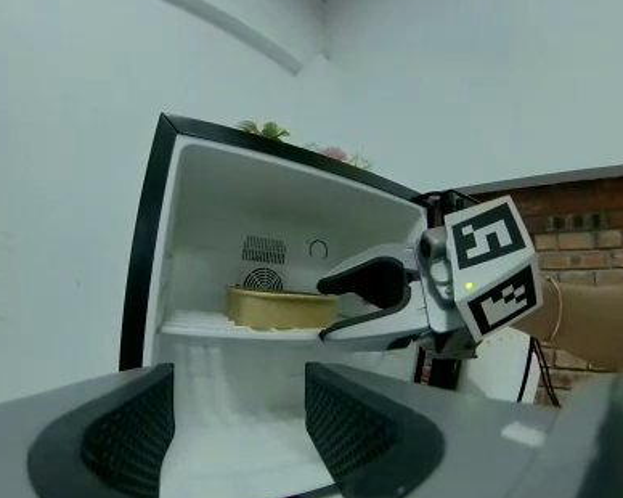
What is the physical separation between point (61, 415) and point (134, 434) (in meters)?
0.025

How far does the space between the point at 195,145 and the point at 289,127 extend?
0.857 m

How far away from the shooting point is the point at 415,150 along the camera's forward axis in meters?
0.860

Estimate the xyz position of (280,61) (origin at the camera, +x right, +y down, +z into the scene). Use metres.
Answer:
(-0.099, -0.884, 0.983)

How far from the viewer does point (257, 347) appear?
437 millimetres

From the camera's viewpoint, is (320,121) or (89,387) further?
(320,121)

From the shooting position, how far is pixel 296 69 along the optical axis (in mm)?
1041

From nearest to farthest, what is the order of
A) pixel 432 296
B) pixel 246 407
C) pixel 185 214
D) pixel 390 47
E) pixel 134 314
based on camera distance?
pixel 134 314, pixel 432 296, pixel 185 214, pixel 246 407, pixel 390 47

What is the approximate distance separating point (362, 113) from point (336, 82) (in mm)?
275

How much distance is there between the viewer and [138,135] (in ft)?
1.722

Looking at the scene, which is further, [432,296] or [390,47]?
[390,47]

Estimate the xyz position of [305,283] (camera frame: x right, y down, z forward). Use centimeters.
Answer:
(-1.0, 7.0, 49.7)

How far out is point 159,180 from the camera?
0.187 metres

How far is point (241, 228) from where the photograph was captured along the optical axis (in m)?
0.433

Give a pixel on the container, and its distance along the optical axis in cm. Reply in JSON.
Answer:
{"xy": [280, 307], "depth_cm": 30.8}

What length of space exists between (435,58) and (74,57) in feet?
4.068

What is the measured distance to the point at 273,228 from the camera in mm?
467

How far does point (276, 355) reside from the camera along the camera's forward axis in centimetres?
45.5
